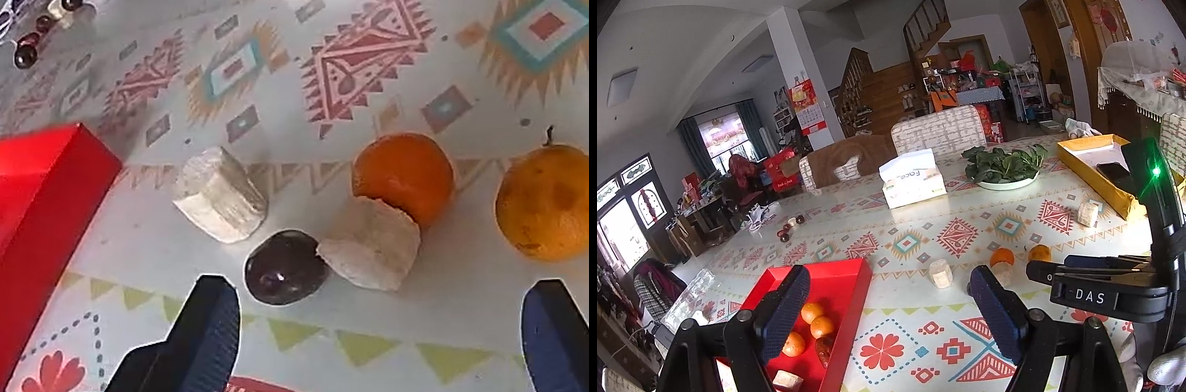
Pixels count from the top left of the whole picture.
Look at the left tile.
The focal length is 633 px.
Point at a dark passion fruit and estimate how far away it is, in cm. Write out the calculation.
Pixel: (286, 266)
Endpoints: (268, 238), (299, 300)
Size in the image = √((299 − 268)² + (300 − 238)²) = 69 px
Real size ≈ 2.4 cm
Depth = focal length × real size ÷ size in the image = 633 × 2.4 ÷ 69 = 22.0 cm
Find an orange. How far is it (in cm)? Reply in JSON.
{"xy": [403, 178], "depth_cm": 19.8}
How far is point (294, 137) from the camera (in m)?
0.286
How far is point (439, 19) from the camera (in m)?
0.298
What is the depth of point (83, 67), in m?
0.499
